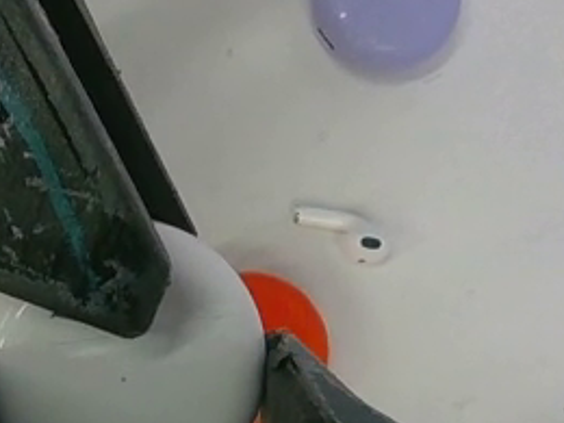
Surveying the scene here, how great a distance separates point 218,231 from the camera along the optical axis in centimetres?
28.6

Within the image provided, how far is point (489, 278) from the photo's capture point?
0.29 m

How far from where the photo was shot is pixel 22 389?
12.6 cm

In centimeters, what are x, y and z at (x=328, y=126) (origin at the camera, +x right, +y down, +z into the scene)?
(1.5, -2.9, 29.8)

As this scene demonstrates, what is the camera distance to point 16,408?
126mm

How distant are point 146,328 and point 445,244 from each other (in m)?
0.19

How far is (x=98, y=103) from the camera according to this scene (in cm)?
14.8

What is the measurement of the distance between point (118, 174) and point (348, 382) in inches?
7.14

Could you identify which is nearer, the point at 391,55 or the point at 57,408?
the point at 57,408

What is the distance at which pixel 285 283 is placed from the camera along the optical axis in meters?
0.27

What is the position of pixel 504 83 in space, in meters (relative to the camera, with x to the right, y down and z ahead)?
(0.075, -0.044, 0.310)

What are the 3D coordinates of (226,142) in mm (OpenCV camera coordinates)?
(-19, -24, 292)

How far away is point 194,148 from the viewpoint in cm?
29.0

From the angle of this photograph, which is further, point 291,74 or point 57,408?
point 291,74

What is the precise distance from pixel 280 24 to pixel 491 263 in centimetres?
10.8

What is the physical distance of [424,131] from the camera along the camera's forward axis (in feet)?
0.99

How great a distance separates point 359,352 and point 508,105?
0.328 feet

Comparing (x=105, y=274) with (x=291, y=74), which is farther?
(x=291, y=74)

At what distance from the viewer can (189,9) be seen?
29.9cm

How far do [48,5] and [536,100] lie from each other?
0.21m
